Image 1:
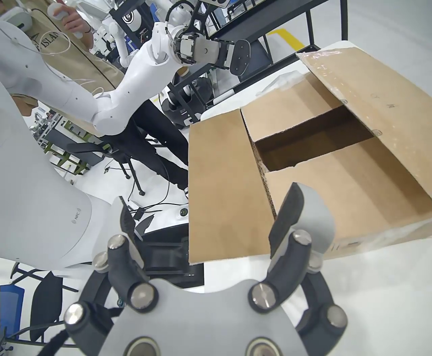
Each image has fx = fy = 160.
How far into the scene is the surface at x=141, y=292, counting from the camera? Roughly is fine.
2 inches.

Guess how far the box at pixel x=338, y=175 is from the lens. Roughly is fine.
8 inches.

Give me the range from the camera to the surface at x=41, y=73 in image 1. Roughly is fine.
14 inches.

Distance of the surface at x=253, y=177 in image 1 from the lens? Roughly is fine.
10 inches.

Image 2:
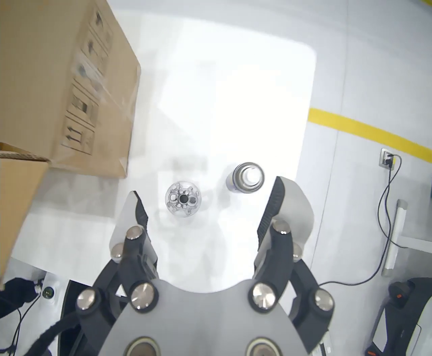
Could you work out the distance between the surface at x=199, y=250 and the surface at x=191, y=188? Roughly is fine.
5 inches.

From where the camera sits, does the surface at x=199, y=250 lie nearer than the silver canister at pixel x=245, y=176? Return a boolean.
False

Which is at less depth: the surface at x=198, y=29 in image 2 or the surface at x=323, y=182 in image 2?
The surface at x=198, y=29 in image 2.

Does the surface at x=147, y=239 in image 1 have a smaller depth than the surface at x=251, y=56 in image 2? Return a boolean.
False

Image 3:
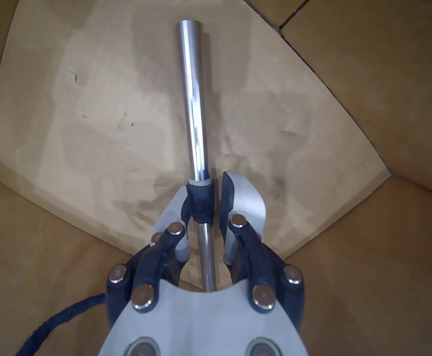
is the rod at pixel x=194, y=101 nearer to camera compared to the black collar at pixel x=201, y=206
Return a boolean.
True

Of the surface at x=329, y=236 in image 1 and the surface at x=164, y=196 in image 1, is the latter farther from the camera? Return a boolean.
True

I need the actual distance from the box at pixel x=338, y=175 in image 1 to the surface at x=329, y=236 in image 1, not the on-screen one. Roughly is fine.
7 inches.

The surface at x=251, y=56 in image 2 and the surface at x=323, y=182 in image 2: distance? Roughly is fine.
35 inches.

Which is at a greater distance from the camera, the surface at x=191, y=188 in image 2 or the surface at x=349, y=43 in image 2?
The surface at x=349, y=43 in image 2.

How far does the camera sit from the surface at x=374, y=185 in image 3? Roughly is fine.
5 inches.

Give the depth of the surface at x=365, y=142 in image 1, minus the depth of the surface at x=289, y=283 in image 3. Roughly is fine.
6 inches.

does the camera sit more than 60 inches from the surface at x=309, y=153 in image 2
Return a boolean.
False

